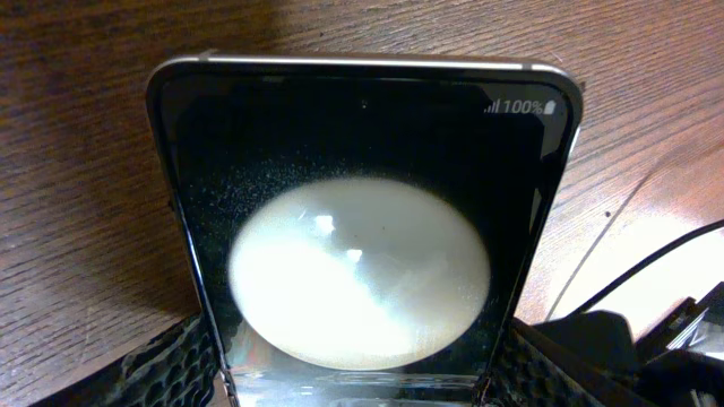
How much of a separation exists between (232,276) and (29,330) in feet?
0.139

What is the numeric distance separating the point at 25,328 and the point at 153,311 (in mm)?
23

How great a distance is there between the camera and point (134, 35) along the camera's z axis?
2.46 inches

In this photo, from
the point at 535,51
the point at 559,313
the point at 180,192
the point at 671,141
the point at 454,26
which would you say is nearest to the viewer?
the point at 180,192

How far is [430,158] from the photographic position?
6.5 centimetres

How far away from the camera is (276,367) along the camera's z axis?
0.092 metres

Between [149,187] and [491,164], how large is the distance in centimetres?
6.7

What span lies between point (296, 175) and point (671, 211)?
1.028 feet

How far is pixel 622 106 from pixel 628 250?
0.140 m

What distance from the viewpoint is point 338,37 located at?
0.082 metres

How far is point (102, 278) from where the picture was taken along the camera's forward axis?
0.256 feet

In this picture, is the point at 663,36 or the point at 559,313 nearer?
the point at 663,36

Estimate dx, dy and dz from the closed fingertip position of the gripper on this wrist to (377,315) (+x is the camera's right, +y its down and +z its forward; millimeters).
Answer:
(4, -9, -12)

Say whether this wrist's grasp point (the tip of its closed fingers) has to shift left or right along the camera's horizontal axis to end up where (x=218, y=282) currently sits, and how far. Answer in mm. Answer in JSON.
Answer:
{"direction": "left", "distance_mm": 30}

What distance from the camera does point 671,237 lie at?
0.301m

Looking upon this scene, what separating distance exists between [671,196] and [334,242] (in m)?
0.283

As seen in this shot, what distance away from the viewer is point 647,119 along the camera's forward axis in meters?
0.180

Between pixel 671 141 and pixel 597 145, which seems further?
pixel 671 141

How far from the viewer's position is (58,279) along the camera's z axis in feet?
0.241

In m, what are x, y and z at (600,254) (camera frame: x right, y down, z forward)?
(0.149, 0.032, 0.228)

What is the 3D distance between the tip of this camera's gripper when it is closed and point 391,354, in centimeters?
1.0

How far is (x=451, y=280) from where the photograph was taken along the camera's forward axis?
79mm

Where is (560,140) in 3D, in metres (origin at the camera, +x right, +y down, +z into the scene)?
(0.035, -0.011, 0.064)

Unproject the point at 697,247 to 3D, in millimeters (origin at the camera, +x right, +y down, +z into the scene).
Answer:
(338, 43, 367)

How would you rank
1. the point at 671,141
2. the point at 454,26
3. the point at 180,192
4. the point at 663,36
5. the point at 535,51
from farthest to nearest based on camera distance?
the point at 671,141 > the point at 663,36 > the point at 535,51 > the point at 454,26 > the point at 180,192

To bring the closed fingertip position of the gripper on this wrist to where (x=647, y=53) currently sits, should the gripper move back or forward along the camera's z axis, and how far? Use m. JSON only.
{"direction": "forward", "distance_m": 0.057}

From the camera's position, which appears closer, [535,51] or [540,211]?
[540,211]
